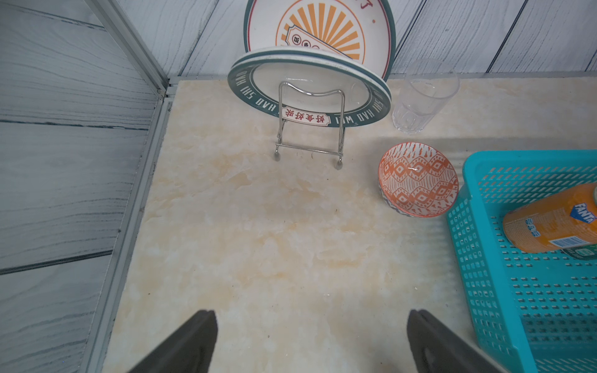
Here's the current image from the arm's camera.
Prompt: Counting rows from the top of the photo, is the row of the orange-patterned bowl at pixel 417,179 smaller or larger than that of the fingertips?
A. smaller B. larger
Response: A.

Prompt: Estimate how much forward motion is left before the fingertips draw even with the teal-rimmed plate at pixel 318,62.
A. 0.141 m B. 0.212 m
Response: A.

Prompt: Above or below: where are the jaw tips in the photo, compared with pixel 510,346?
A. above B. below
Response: A.

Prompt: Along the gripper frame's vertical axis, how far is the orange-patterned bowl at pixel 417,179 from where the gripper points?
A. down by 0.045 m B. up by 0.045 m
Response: A.

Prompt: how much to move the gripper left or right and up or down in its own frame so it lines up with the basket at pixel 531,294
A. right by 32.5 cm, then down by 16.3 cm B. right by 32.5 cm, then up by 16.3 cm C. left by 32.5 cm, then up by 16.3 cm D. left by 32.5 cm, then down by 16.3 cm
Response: A.

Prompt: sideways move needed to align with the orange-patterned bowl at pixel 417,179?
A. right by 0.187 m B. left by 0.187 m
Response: A.

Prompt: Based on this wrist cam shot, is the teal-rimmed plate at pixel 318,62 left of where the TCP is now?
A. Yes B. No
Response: B.

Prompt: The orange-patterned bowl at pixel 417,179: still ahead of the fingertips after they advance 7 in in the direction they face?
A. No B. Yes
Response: B.

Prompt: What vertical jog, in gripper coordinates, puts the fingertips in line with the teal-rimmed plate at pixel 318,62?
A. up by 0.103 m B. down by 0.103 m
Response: A.

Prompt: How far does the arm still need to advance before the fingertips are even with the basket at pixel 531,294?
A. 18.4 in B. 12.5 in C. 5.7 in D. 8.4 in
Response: C.

